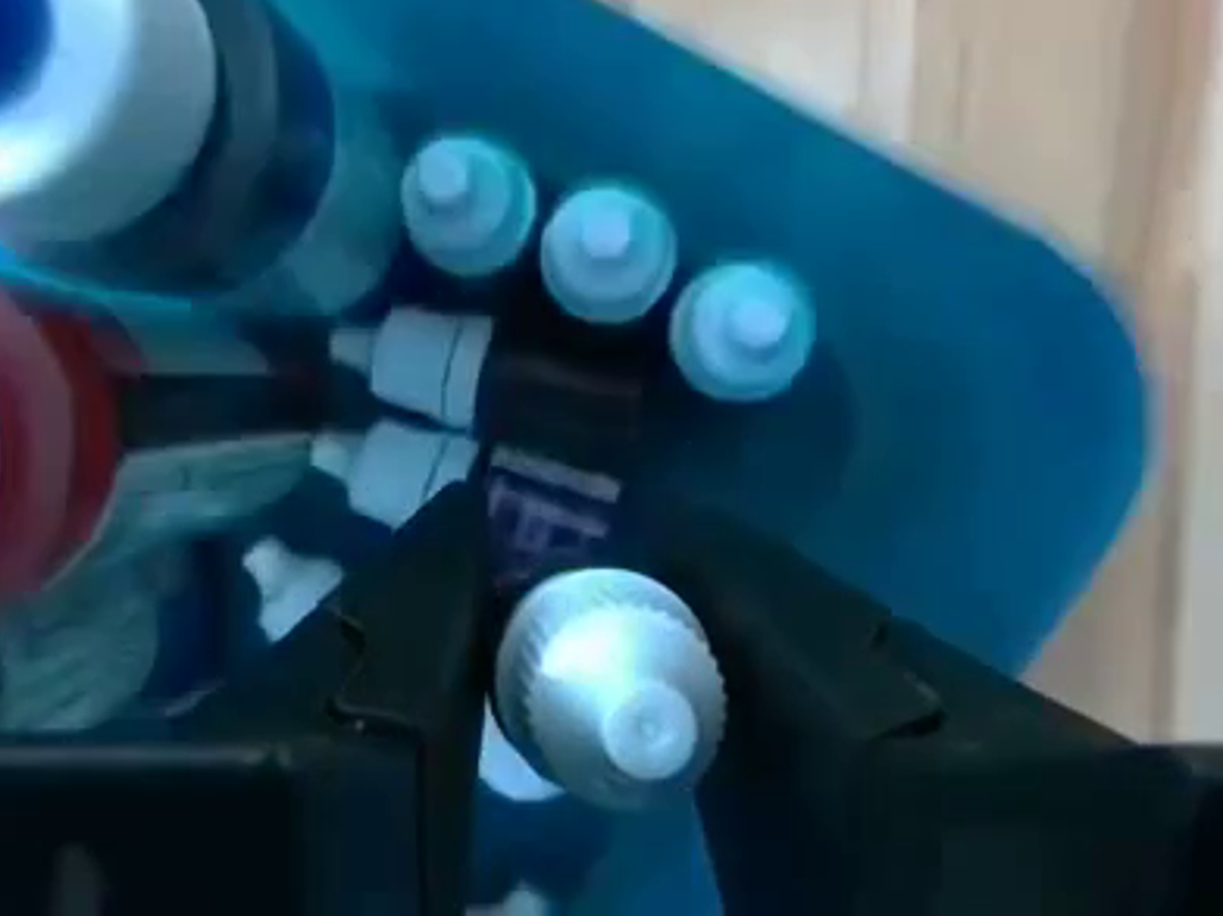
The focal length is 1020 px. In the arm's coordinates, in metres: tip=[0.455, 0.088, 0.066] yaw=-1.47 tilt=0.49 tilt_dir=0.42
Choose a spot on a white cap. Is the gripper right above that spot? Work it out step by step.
White cap: at (592, 633)
Where the gripper would land: (591, 539)
Offset right in the image ~ 0.003 m
Offset up in the image ~ -0.004 m
Image right, in the arm's axes = (cos(yaw), sin(yaw)) = (cos(-1.47), sin(-1.47)) = (0.101, -0.995)
Image up, in the arm's axes = (-sin(yaw), cos(yaw)) = (0.995, 0.101)
Move = offset right * image right + offset up * image up = 0.003 * (0.101, -0.995) + (-0.004) * (0.995, 0.101) = (-0.004, -0.003) m
Goal = tip + move = (0.455, 0.088) + (-0.004, -0.003) = (0.451, 0.085) m
Distance to move = sqrt((-0.004)**2 + (-0.003)**2) = 0.005 m
Lined up (within 0.02 m)? 0.005 < 0.02, so yes
